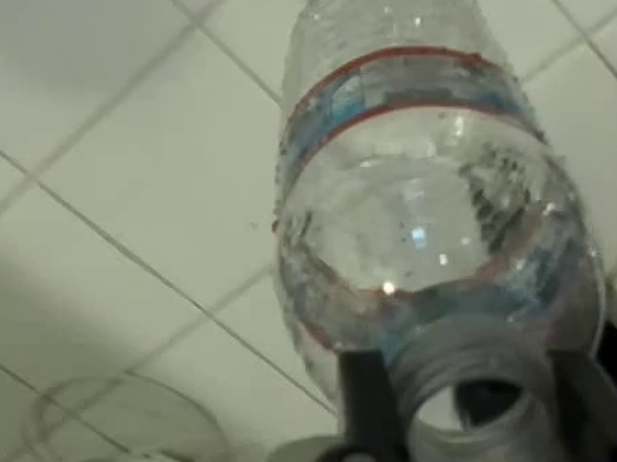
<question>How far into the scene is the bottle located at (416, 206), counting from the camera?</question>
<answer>18.9 cm.</answer>
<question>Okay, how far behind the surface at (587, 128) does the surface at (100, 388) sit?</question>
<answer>10.3 cm.</answer>
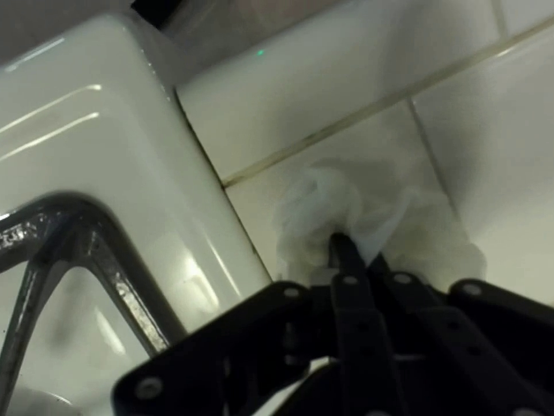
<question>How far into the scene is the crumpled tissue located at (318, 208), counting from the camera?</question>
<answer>16.4 cm.</answer>
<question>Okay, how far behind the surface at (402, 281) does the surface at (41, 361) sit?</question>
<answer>6.4 cm.</answer>
